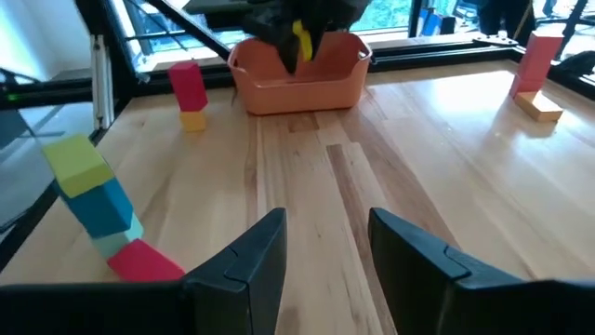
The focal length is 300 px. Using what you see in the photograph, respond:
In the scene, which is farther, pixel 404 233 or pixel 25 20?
pixel 25 20

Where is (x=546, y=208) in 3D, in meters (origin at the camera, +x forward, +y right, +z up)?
(0.290, 0.234, -0.039)

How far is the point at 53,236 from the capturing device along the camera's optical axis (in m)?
0.295

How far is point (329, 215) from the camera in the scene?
29.9 centimetres

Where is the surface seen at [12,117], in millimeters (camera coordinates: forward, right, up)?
(2102, -2041, 353)

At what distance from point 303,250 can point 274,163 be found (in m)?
0.133

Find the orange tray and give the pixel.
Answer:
(297,72)

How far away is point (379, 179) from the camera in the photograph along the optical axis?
1.103 ft

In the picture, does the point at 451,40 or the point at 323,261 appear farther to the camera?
the point at 451,40

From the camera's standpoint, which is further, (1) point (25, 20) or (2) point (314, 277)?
(1) point (25, 20)

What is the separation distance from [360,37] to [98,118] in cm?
42.6

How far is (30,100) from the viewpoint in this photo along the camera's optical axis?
0.537 m

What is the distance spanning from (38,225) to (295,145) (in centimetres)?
29.0

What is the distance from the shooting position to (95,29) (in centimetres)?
47.1

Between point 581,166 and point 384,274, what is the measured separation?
1.246 feet

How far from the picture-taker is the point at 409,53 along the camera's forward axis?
23.83 inches

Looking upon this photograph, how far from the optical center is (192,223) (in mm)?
300

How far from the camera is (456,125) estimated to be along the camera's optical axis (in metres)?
0.416
